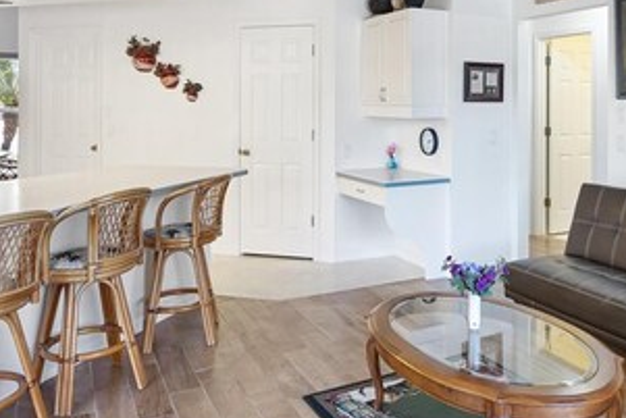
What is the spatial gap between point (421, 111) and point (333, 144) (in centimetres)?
99

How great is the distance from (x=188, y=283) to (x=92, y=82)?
2610 mm

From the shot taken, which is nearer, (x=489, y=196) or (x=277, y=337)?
(x=277, y=337)

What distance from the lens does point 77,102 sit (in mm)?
6093

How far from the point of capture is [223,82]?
5656 mm

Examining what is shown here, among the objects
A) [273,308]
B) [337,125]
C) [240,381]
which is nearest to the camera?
[240,381]

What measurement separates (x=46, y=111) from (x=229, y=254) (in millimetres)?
2260

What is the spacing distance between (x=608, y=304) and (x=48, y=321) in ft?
9.07

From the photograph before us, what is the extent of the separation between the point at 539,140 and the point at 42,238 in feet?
15.9

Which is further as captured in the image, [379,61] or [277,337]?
[379,61]

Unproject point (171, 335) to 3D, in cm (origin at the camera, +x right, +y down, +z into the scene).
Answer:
(-80, 72, 398)

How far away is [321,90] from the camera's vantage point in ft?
17.5

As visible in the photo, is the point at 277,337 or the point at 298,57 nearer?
the point at 277,337

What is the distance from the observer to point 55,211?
9.61ft

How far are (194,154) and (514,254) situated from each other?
119 inches

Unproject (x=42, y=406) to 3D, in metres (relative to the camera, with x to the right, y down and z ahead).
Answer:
(-1.08, 0.78, 2.88)

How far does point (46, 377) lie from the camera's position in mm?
3499

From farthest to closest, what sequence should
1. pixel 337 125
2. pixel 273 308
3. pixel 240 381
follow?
1. pixel 337 125
2. pixel 273 308
3. pixel 240 381

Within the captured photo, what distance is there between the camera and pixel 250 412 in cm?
299

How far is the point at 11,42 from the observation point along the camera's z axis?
8139mm

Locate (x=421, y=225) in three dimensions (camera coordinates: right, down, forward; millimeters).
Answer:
(864, 119, 4802)

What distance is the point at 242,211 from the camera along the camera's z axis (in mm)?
5776

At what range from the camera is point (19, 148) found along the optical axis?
640cm
